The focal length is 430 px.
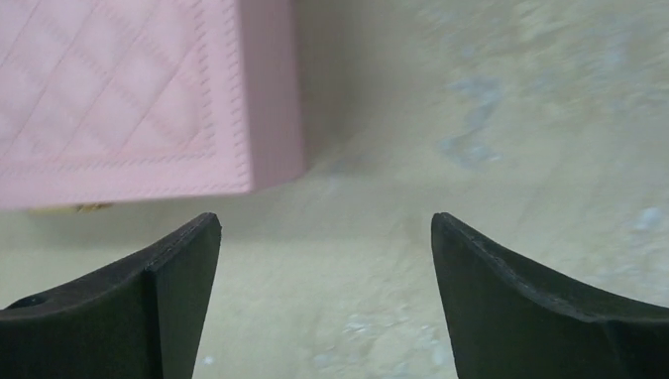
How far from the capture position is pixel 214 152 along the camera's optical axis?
7.00 inches

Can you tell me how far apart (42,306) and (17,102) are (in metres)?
0.163

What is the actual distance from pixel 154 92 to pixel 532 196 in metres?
0.219

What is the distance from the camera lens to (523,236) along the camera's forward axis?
0.874 feet

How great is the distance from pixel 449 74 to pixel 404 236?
10.4 cm

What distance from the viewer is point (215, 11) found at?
17.1 cm

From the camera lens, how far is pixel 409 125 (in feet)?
0.883

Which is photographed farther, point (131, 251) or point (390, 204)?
point (131, 251)

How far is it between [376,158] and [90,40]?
0.167 meters

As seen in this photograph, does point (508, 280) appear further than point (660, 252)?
No

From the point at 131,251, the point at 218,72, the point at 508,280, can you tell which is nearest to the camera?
the point at 508,280

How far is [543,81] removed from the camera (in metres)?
0.255

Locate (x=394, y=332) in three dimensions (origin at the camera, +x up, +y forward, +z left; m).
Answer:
(-0.094, 0.285, -0.040)

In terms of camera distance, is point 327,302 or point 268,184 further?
point 327,302

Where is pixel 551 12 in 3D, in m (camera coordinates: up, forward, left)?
(0.104, 0.250, -0.128)

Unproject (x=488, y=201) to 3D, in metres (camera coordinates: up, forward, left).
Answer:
(-0.008, 0.267, -0.095)

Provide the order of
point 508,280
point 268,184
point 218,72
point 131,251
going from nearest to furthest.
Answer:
point 508,280 → point 218,72 → point 268,184 → point 131,251

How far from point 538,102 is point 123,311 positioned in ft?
0.823

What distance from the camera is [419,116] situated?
0.268 meters

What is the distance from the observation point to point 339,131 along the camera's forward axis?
0.907 ft

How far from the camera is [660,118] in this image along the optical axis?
0.813 ft

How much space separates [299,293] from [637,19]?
10.37 inches

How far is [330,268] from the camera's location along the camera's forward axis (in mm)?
287
